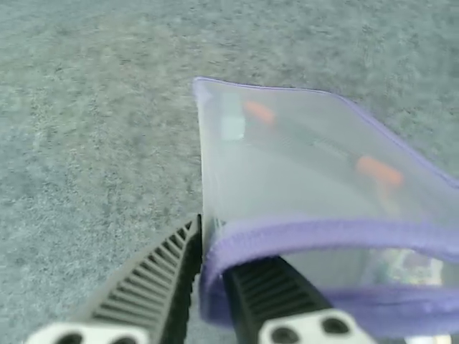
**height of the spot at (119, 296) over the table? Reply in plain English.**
Its height is 0.172 m.

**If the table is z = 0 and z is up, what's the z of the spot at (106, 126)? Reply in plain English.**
It's 0.000 m up.

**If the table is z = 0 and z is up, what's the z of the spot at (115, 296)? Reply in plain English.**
It's 0.172 m up.

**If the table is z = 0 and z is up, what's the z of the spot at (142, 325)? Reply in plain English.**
Its height is 0.181 m.

